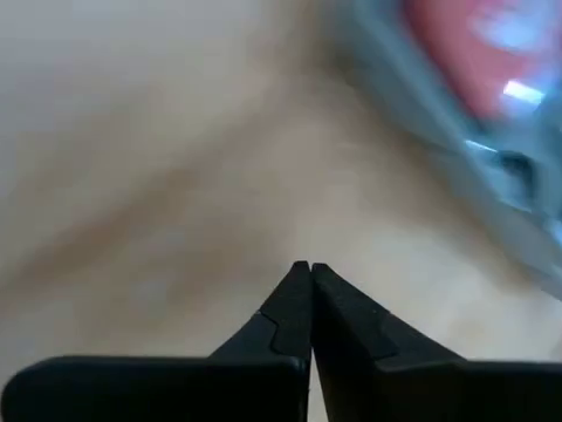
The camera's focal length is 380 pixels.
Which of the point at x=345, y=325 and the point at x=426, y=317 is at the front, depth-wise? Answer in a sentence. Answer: Checking the point at x=345, y=325 against the point at x=426, y=317, the one with less depth is the point at x=345, y=325.
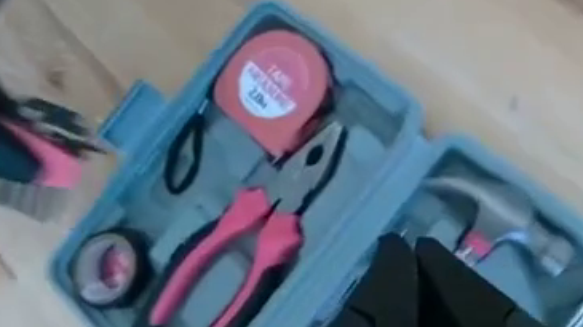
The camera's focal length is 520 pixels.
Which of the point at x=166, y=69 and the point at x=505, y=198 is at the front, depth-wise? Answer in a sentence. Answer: Checking the point at x=166, y=69 against the point at x=505, y=198, the one with less depth is the point at x=505, y=198.
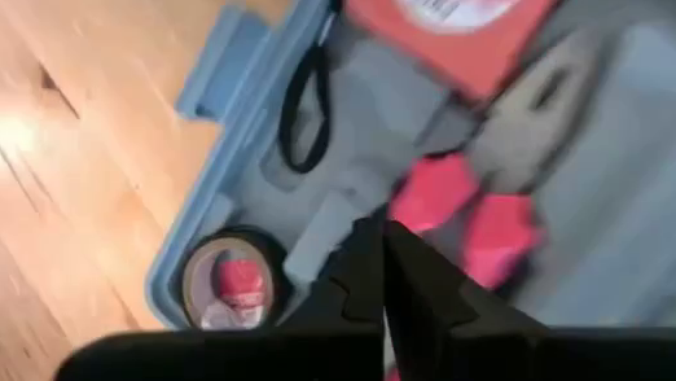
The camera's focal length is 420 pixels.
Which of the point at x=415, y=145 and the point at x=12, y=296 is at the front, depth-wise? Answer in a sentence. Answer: Checking the point at x=415, y=145 against the point at x=12, y=296, the one with less depth is the point at x=415, y=145.
